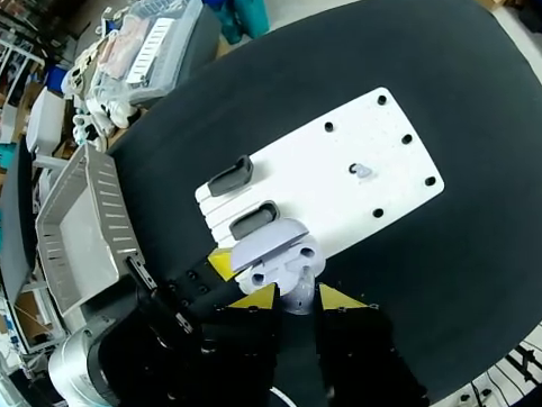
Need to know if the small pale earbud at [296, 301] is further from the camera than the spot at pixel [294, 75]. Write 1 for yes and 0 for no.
0

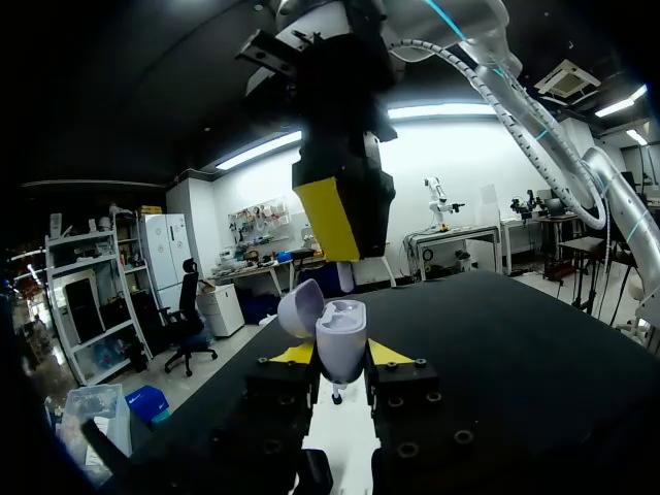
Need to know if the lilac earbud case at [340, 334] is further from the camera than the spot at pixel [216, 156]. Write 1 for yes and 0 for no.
0

